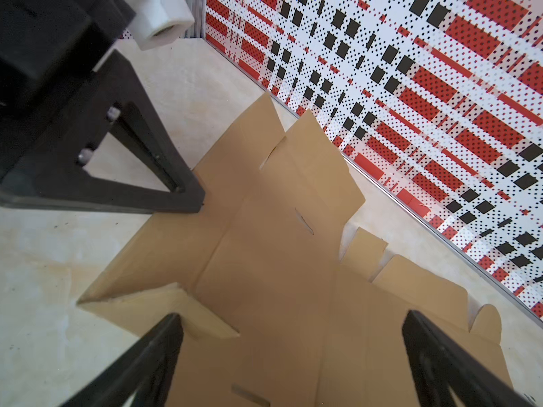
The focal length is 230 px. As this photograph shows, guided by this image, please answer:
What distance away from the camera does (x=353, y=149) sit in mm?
488

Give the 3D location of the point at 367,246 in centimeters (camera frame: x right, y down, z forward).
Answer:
(13.6, 5.6, 31.1)

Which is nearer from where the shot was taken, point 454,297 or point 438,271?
point 454,297

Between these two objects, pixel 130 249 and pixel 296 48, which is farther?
pixel 296 48

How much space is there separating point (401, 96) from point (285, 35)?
262mm

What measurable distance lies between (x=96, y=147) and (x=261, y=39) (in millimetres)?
515

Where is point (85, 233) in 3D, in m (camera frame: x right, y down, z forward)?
(-0.173, 0.026, 0.230)

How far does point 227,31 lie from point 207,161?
518mm

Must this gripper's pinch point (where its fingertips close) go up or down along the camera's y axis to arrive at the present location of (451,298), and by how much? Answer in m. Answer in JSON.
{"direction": "down", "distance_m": 0.071}

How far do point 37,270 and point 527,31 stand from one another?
22.77 inches

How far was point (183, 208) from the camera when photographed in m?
0.139

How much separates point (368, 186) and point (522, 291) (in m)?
0.339

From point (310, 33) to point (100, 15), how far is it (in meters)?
0.455

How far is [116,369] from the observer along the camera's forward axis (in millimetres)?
74

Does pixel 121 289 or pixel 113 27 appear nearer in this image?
pixel 113 27

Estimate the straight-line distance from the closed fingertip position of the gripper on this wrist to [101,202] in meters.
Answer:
0.091

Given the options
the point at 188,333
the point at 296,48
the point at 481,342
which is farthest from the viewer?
the point at 296,48

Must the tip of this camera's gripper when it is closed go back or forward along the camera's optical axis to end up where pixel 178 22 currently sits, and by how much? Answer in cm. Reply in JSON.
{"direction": "forward", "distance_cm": 4.4}

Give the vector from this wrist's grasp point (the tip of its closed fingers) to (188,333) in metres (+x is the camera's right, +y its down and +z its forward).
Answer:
(-0.055, 0.022, 0.044)

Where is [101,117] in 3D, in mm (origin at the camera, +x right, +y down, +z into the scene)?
(-69, -33, 98)

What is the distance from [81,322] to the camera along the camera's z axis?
19.2 cm

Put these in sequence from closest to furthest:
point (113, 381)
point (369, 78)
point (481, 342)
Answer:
point (113, 381) → point (481, 342) → point (369, 78)

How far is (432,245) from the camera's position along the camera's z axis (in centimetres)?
37.5

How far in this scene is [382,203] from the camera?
39.8 cm

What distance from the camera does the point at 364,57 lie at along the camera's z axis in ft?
1.289

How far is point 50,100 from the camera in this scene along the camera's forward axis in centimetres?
8.5

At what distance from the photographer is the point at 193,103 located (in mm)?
397
